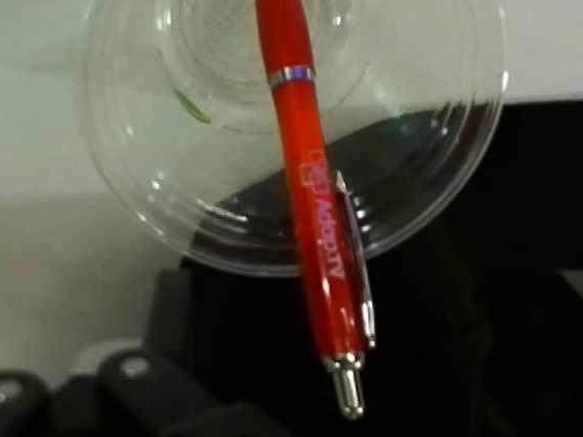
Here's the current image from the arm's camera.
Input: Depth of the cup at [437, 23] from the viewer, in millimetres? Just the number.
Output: 241
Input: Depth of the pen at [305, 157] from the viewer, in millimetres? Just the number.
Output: 199
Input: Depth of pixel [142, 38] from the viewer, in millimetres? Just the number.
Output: 233
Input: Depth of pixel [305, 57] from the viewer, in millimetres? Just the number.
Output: 207
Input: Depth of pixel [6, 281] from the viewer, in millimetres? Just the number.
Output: 265
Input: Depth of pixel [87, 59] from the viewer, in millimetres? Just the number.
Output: 234
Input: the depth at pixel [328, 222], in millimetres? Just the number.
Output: 193
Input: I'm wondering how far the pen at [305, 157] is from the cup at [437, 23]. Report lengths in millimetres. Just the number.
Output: 74
